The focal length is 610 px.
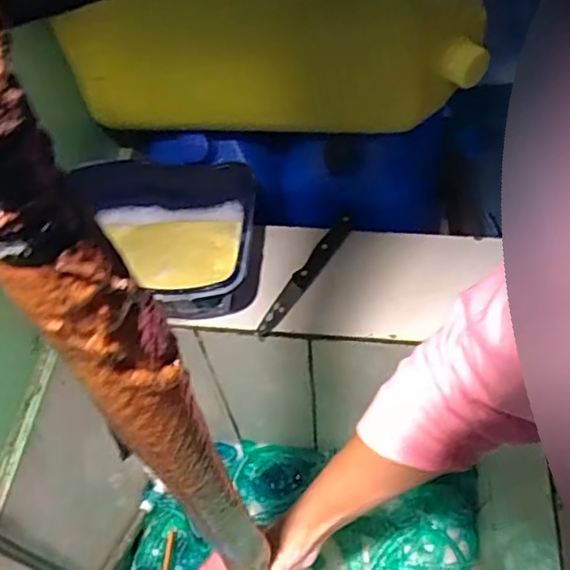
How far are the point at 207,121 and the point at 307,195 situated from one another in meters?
0.15

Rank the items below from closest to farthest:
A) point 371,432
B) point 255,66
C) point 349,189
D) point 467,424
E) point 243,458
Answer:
1. point 467,424
2. point 371,432
3. point 255,66
4. point 349,189
5. point 243,458

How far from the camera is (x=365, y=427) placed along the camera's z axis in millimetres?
502

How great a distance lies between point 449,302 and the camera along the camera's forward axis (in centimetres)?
61.7

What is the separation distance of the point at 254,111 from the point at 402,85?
15.0cm

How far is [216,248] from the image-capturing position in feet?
2.05

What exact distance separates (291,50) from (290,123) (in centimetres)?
9.6

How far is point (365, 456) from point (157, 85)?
399mm

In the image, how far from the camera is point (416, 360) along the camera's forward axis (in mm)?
488

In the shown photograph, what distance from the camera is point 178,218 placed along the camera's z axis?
2.150 feet

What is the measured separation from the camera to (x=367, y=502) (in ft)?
1.69

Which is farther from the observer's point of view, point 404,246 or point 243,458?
point 243,458

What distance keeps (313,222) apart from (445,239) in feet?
0.57

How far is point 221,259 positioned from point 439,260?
0.752 feet

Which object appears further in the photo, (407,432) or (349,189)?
(349,189)

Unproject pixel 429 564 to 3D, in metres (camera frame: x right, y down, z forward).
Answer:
(0.191, 0.367, 0.797)

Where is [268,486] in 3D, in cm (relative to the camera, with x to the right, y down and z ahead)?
(-2.3, 28.6, 86.7)

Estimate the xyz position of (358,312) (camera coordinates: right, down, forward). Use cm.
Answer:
(7.5, 2.7, 61.5)

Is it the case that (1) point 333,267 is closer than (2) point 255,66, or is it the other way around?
(2) point 255,66

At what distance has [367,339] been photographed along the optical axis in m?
0.60

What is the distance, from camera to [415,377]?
47.6 centimetres

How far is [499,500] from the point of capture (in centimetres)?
81.4

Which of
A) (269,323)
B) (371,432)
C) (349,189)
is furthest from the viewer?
(349,189)
